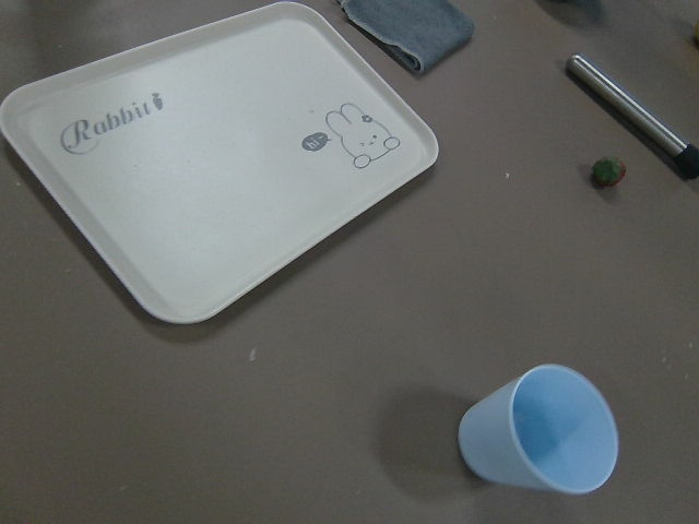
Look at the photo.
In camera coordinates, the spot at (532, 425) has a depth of 368 millimeters.
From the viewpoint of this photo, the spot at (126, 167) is 378 millimeters away.
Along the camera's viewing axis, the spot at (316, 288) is 386 millimeters out.
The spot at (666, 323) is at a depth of 488 millimeters.
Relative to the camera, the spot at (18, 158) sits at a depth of 356 millimeters.
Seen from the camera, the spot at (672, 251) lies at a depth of 536 millimeters.
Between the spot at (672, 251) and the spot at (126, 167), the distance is 535 millimeters.
